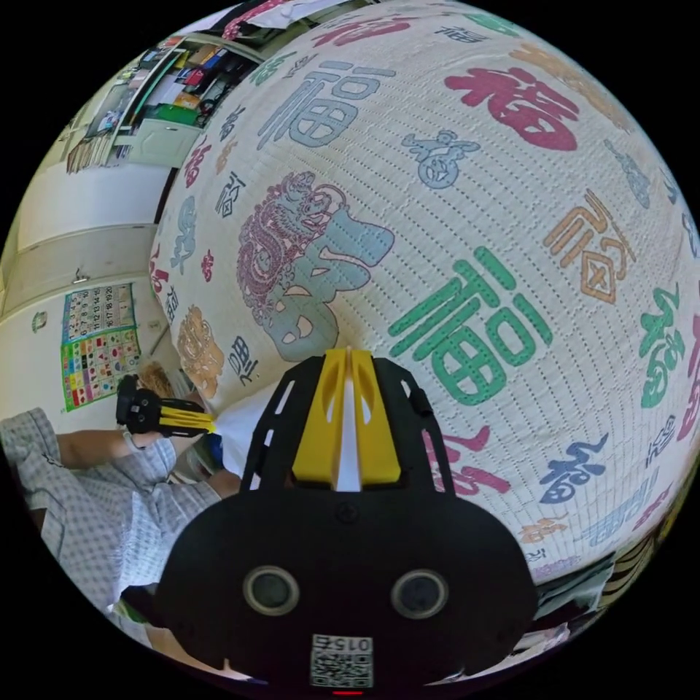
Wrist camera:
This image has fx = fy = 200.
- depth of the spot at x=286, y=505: 2 inches
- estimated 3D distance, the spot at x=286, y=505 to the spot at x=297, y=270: 7 inches
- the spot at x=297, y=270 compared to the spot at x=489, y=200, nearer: the spot at x=489, y=200
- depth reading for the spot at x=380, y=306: 6 inches
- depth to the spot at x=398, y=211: 5 inches
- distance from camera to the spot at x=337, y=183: 5 inches
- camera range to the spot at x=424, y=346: 6 inches
